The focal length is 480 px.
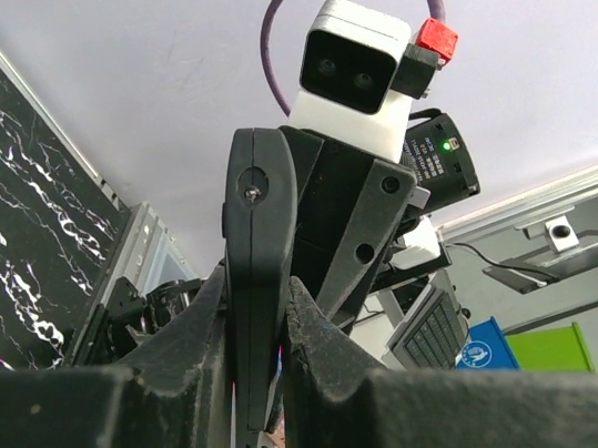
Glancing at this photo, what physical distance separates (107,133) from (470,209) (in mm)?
636

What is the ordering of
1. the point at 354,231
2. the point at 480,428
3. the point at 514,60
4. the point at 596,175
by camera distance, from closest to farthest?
the point at 480,428, the point at 354,231, the point at 514,60, the point at 596,175

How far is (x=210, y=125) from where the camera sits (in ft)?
2.456

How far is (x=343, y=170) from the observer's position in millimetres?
221

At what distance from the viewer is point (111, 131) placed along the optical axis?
2.438ft

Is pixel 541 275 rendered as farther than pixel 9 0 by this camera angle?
Yes

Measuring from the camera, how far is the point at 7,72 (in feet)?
2.021

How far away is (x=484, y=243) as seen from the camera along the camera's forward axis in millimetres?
888

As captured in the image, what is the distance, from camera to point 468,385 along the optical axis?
3.5 centimetres

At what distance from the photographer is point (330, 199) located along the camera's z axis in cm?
22.3

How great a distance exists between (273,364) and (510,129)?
791 millimetres

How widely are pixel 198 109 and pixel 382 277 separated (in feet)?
1.237

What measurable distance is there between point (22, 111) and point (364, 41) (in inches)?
22.71

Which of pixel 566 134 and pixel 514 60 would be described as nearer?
pixel 514 60

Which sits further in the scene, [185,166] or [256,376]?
[185,166]

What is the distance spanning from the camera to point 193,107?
2.389ft

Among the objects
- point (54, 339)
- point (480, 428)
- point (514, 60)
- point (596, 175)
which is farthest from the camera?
point (596, 175)

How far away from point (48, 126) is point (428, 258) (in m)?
0.545

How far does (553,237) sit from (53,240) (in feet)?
2.623

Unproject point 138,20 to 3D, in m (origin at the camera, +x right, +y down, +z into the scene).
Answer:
(-0.224, -0.283, 0.648)

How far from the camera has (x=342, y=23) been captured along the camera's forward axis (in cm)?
20.6

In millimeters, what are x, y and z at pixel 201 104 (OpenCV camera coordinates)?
(-150, -183, 726)

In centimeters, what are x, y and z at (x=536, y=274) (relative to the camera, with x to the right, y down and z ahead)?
(36.8, 7.8, 77.0)
